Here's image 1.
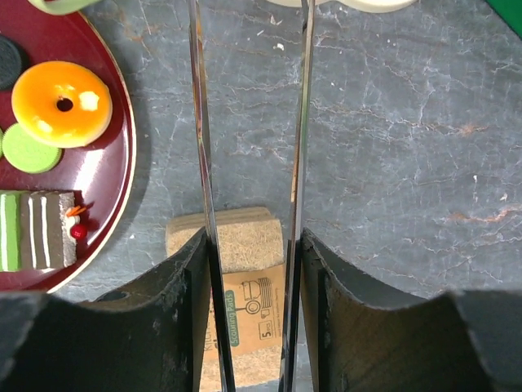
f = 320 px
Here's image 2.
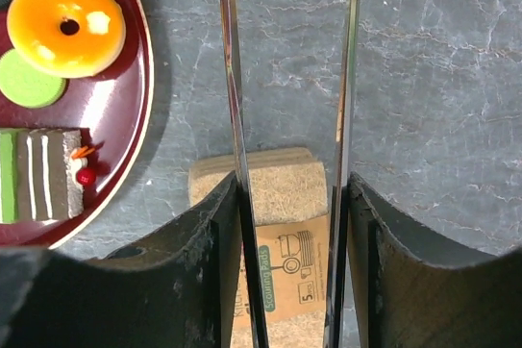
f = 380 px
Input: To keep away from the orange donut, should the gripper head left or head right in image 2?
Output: right
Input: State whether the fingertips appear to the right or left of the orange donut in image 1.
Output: right
